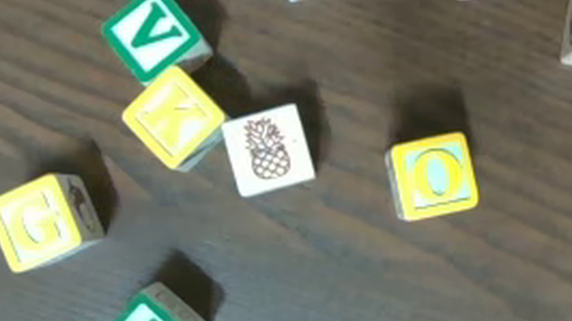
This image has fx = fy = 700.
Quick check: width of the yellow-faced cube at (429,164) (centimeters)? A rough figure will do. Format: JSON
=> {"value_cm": 3}
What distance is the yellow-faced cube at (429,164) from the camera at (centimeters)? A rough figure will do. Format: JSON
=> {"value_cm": 27}
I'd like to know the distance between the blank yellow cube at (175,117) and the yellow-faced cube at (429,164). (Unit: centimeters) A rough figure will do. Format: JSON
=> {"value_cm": 10}
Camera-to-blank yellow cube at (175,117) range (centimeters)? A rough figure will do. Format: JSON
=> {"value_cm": 27}
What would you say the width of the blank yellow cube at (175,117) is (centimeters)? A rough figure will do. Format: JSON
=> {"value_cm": 3}
